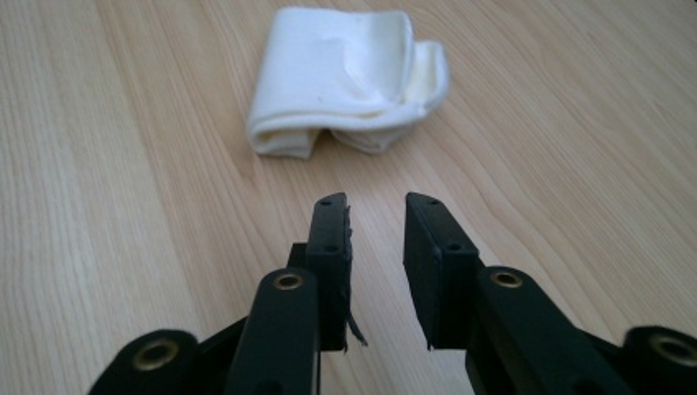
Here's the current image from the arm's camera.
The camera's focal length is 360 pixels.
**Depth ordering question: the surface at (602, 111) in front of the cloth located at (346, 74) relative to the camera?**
Nope.

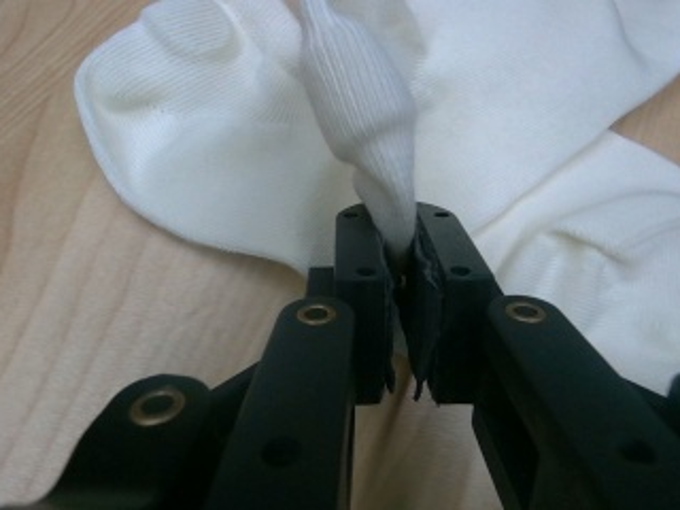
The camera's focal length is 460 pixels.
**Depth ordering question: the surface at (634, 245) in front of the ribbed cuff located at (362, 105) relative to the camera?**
Nope.

